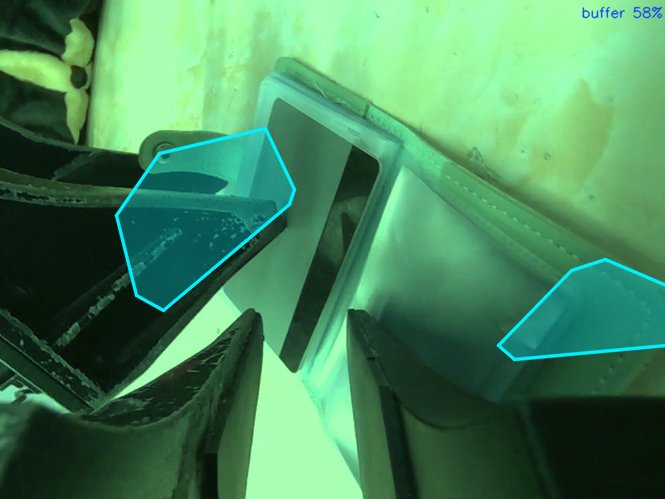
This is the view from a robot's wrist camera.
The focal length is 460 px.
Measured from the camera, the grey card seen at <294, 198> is 161 mm away.
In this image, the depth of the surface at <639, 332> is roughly 88 mm.
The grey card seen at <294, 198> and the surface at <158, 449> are 122 mm apart.
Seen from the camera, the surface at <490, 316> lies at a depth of 109 mm.
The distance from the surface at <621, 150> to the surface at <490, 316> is 44 mm.
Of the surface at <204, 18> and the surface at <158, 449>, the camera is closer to the surface at <158, 449>.
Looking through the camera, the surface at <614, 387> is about 91 mm away.
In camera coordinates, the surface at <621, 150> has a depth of 93 mm.
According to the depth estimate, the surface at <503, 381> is 106 mm from the camera.
